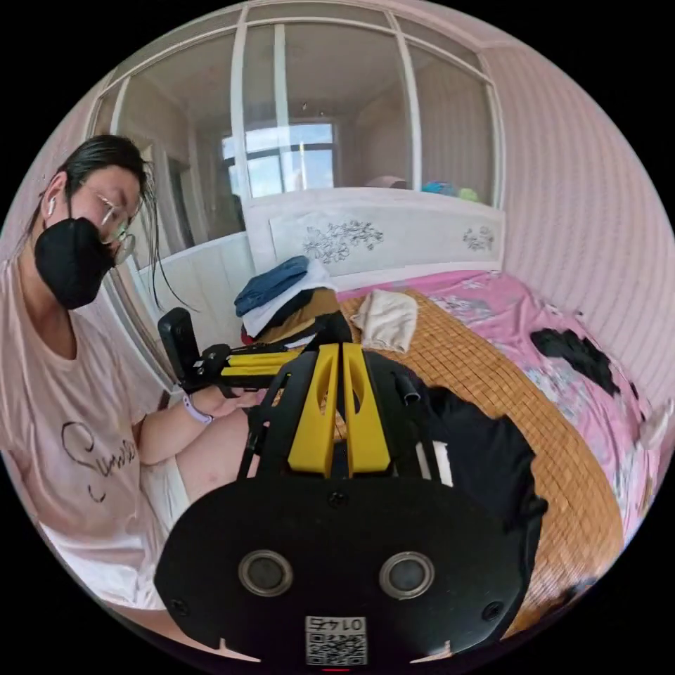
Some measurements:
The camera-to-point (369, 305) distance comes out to 28.5 inches.
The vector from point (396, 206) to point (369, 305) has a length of 21.3 inches.
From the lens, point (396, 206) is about 30.8 inches away.
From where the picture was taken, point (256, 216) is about 26.2 inches away.
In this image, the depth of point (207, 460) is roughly 12.0 inches.
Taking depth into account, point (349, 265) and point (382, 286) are 8.0 inches apart.
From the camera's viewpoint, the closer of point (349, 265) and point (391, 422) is point (391, 422).
